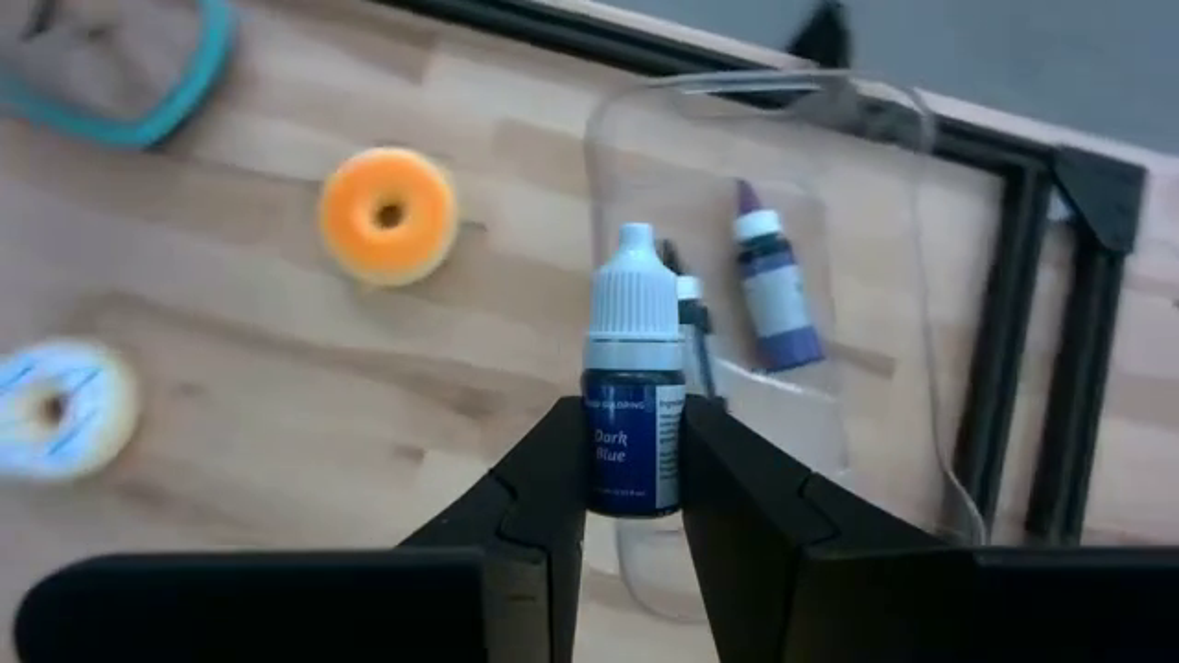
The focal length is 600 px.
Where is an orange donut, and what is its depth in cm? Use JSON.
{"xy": [385, 214], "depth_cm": 36.3}
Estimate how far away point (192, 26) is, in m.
0.357
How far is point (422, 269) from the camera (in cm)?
36.0
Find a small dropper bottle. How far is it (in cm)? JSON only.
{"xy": [629, 400], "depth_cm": 9.5}
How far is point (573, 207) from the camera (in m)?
0.390
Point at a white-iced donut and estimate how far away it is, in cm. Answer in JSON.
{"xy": [67, 413], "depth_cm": 34.3}
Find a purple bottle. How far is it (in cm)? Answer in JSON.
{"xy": [774, 291], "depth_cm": 35.6}
